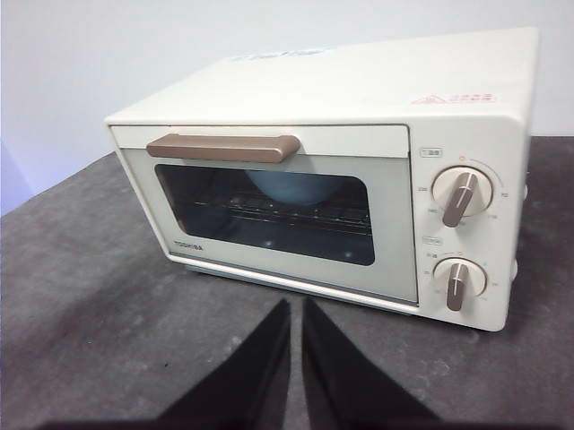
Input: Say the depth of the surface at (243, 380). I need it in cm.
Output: I'd say 7.7 cm.
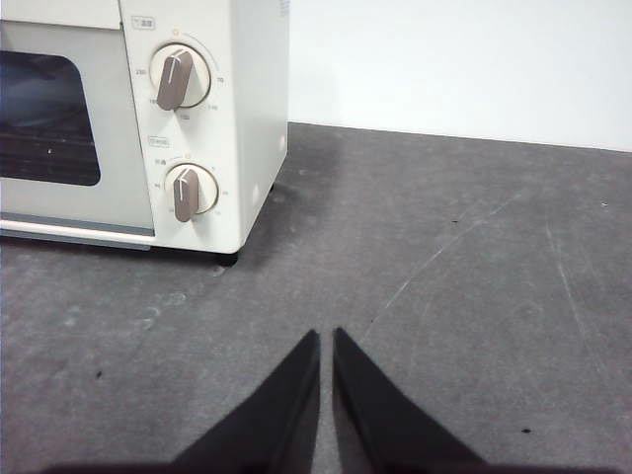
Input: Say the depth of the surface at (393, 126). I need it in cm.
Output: I'd say 70.6 cm.
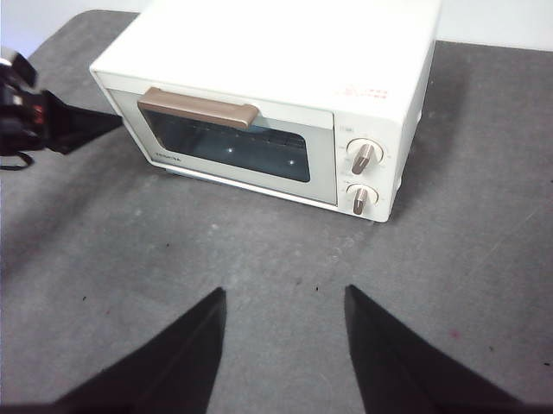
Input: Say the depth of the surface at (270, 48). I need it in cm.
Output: I'd say 42.0 cm.
